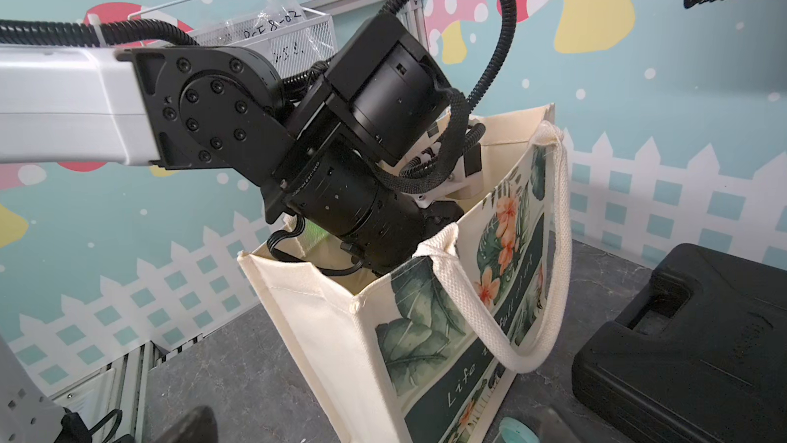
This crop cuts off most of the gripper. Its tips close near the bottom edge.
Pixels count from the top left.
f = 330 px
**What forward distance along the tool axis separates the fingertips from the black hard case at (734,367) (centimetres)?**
15

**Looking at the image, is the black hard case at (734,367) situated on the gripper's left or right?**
right

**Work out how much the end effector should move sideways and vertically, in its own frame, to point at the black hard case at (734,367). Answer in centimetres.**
30 right and 13 down

